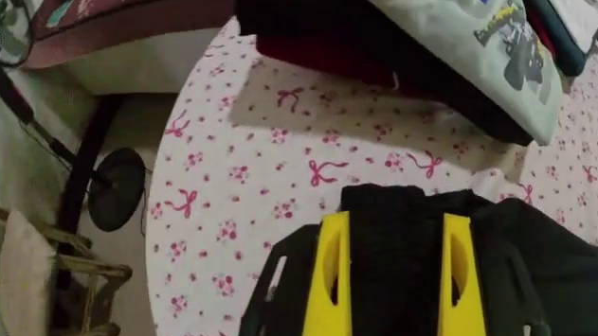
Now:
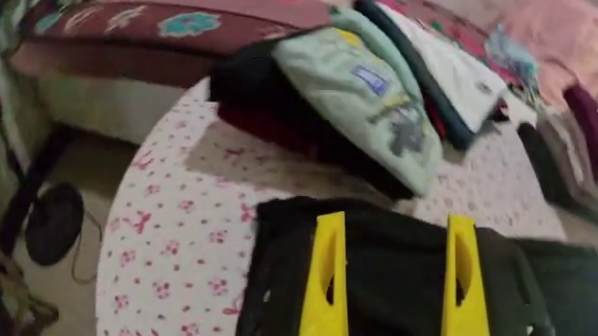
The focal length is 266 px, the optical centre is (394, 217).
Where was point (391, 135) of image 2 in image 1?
[506, 59]
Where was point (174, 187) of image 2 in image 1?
[221, 152]
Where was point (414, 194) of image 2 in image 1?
[533, 138]
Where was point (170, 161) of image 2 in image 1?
[210, 119]
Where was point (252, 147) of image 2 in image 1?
[312, 83]
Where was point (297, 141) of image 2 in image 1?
[373, 71]
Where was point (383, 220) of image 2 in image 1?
moved
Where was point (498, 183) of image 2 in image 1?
out of view
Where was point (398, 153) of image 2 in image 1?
[515, 84]
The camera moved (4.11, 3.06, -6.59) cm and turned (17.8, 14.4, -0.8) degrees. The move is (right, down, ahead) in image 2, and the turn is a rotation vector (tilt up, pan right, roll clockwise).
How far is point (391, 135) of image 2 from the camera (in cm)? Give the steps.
Match in image 1: (506, 59)
Lens distortion: too large to triangulate
Depth by eye ≈ 28.6 cm
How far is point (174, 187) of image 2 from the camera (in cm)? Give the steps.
Match in image 1: (221, 152)
Lens distortion: too large to triangulate
Depth by eye ≈ 23.0 cm
